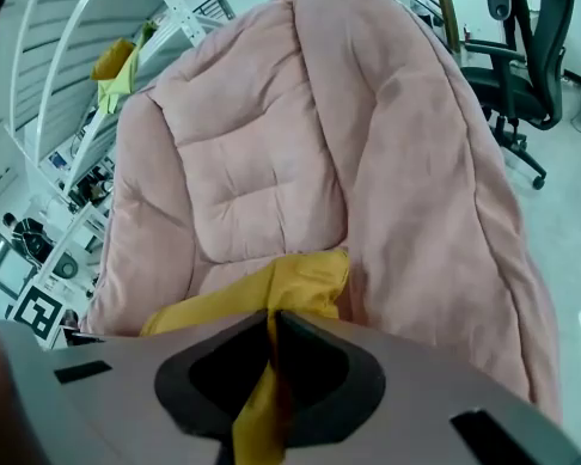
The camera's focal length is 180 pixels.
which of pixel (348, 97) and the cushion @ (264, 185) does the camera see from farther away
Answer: The cushion @ (264, 185).
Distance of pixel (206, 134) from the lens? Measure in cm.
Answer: About 33.6 cm.
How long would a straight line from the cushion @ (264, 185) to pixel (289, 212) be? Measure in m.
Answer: About 0.081 m.
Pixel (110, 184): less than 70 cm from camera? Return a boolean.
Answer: False
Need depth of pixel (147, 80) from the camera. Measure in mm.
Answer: About 474 mm.
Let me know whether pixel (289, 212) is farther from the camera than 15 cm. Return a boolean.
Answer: True
